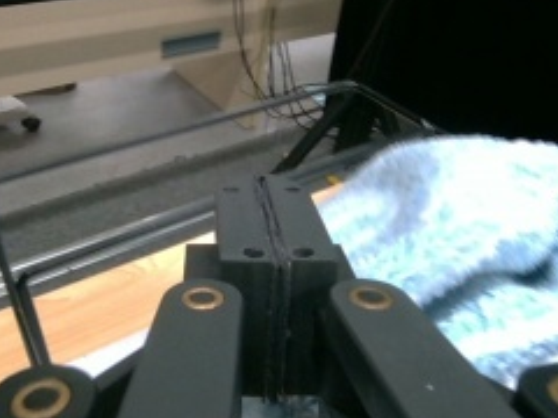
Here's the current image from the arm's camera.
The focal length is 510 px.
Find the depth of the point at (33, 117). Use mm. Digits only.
1636
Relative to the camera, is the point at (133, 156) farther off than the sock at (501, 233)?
Yes
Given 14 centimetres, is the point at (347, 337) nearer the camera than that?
Yes
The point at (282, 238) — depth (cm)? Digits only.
8.9
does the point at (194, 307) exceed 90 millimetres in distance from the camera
No
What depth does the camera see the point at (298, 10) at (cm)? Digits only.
170.9
